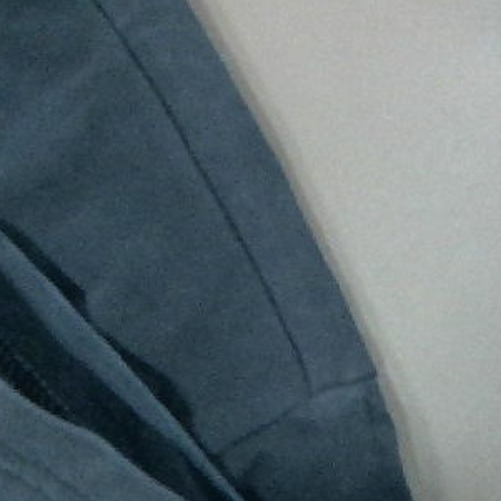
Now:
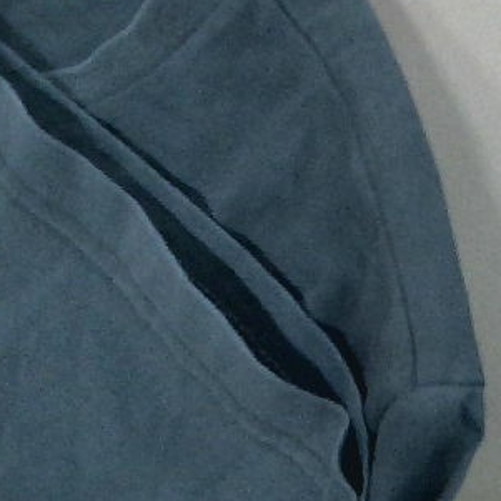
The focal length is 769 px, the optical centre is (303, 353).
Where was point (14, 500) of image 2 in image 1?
out of view
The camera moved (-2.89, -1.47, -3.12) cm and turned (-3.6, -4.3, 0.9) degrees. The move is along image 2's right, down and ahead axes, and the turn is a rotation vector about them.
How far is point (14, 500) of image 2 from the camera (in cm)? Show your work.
Match in image 1: out of view, so can't triangulate
Depth ≈ 19.1 cm
